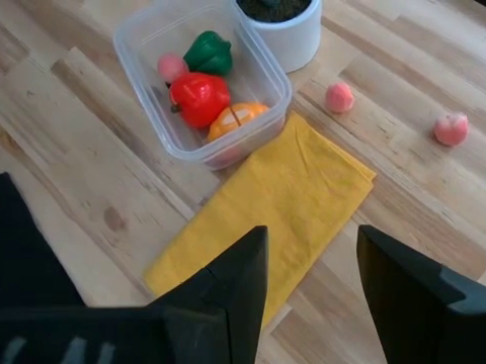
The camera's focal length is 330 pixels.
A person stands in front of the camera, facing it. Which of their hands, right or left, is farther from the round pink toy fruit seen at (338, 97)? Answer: right
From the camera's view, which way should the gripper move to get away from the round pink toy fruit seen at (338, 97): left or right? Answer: left
